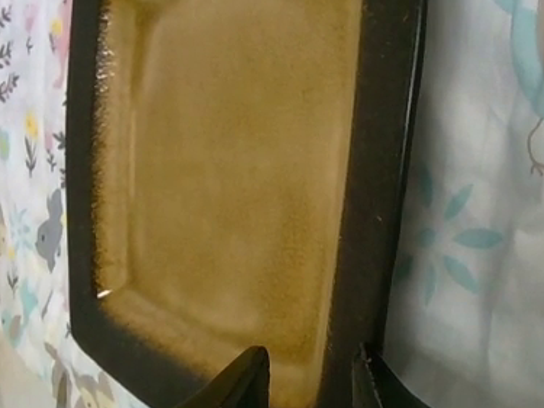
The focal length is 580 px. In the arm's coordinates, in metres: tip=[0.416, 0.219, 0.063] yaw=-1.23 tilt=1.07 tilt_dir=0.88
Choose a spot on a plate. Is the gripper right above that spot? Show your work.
Plate: at (242, 82)
Where the gripper would land: (349, 350)
Offset right in the image ≈ -0.057 m
Offset up in the image ≈ 0.089 m
Image right, in the arm's axes = (cos(yaw), sin(yaw)) = (cos(-1.23), sin(-1.23)) = (0.334, -0.942)
Image up, in the arm's axes = (-sin(yaw), cos(yaw)) = (0.942, 0.334)
Move = offset right × image right + offset up × image up = -0.057 × (0.334, -0.942) + 0.089 × (0.942, 0.334) = (0.065, 0.083) m
Target = tip + move = (0.416, 0.219) + (0.065, 0.083) = (0.481, 0.302) m
Distance to move = √(0.065² + 0.083²) = 0.105 m
Lined up (within 0.02 m)? 0.105 ≥ 0.02, so no
